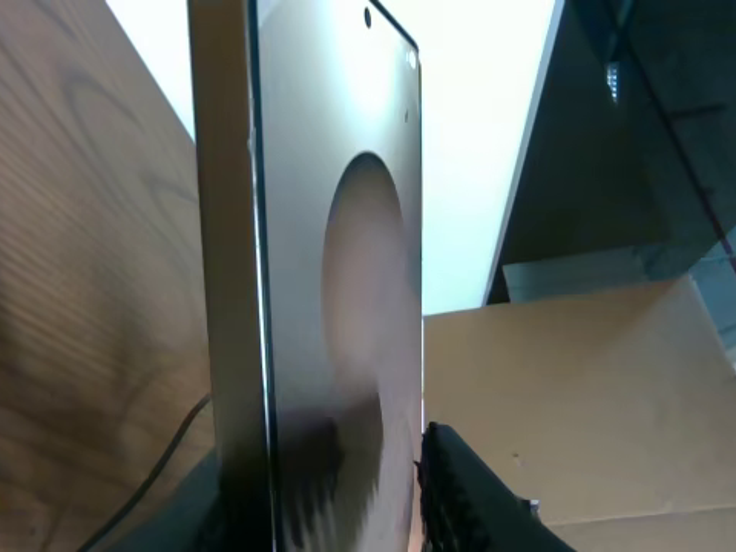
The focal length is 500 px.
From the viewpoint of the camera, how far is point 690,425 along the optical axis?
2.881 feet

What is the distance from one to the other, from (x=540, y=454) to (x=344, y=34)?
0.955 m

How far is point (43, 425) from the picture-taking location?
9.75 inches

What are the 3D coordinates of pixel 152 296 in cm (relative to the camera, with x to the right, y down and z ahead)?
(-16.9, 1.6, 38.3)

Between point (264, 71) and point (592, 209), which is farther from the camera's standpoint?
point (592, 209)

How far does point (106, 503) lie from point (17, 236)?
16.4 centimetres

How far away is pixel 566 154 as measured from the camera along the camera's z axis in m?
0.888

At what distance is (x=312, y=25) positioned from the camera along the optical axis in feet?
0.244

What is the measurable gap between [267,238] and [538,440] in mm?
964

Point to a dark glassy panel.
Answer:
[683, 140]

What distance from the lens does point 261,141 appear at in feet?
0.204

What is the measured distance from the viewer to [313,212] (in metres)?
0.076

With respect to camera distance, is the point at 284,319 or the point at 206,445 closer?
the point at 284,319

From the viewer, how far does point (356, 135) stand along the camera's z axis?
9.2 cm

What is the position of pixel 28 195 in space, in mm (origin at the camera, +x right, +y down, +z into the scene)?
(-183, -43, 259)

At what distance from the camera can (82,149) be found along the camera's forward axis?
0.314 meters

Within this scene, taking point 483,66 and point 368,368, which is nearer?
point 368,368

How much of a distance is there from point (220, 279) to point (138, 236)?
13.71 inches
